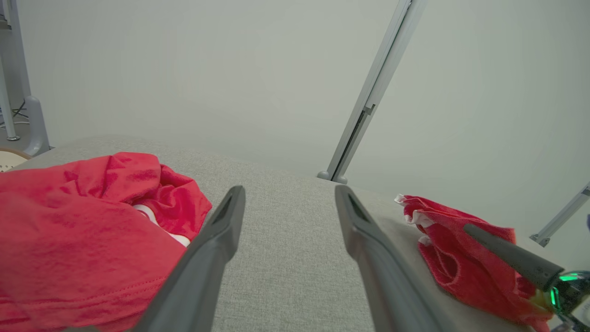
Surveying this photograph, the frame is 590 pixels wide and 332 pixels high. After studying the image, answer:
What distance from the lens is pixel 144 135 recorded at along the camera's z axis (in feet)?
2.320

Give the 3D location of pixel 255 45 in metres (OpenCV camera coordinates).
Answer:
(-0.107, -0.353, 0.604)

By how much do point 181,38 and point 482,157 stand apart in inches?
40.91

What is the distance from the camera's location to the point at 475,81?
2.194 feet

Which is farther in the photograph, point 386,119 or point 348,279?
point 386,119

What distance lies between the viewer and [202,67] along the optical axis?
0.621m

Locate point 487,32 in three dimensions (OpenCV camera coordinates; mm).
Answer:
(543, -409, 604)

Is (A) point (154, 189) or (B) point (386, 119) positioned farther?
(B) point (386, 119)

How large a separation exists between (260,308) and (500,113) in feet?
3.078

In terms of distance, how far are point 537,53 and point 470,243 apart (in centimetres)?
77.6

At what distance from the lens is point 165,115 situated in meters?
0.681

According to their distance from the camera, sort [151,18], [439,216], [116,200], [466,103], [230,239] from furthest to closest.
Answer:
[466,103] → [151,18] → [439,216] → [116,200] → [230,239]

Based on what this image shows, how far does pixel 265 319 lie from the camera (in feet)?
0.616

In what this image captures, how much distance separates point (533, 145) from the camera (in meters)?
0.775

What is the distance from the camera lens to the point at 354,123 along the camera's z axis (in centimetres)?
72.6

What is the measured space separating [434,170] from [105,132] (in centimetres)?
112.1

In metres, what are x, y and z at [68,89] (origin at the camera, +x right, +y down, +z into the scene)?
(-0.658, -0.256, 0.625)

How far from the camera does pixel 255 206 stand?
30.6 centimetres

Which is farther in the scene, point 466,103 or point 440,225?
point 466,103

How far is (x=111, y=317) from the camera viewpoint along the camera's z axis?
0.448 ft

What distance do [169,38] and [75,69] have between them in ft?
0.962

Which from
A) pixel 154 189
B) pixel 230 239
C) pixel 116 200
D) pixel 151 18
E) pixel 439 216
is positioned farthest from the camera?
pixel 151 18

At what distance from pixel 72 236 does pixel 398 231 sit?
1.274ft
